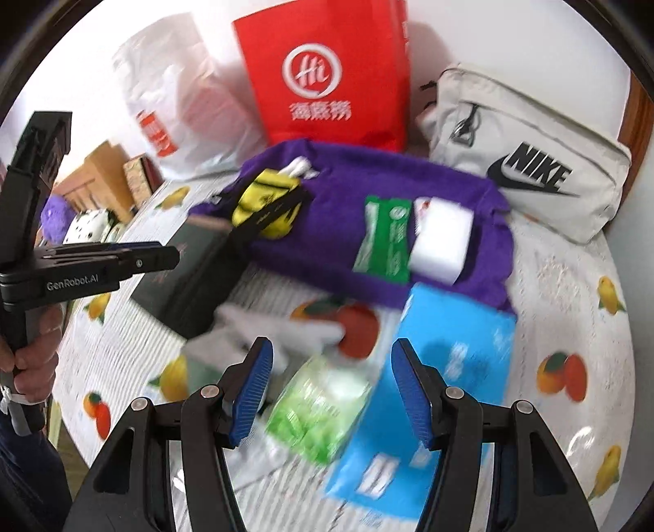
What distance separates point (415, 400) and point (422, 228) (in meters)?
0.185

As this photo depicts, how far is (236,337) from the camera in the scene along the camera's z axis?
199mm

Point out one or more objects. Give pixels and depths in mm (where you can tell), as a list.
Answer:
- blue tissue pack (442, 368)
- crumpled white tissue (282, 327): 207 mm
- green soft pack (322, 413): 163 mm
- pale Nike bag (527, 151): 212 mm

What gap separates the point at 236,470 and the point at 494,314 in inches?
9.52

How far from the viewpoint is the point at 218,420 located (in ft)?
0.210

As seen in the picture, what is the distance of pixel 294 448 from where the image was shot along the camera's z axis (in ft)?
0.496

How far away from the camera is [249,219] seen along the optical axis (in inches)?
9.71

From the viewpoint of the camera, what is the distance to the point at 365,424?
13.0 centimetres

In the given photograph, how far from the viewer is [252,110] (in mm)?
374

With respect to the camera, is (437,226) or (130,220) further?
(130,220)

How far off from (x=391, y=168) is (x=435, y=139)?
0.288 ft

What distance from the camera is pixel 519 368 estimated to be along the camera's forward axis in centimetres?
17.4

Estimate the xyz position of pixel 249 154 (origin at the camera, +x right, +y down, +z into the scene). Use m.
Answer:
(-0.149, -0.222, 0.398)

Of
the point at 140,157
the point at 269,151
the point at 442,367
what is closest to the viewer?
the point at 442,367

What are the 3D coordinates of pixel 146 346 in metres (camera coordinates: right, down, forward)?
(-0.224, 0.082, 0.234)

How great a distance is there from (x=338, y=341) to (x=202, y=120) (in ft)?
1.252

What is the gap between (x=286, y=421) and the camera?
162mm

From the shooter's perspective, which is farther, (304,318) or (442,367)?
(304,318)
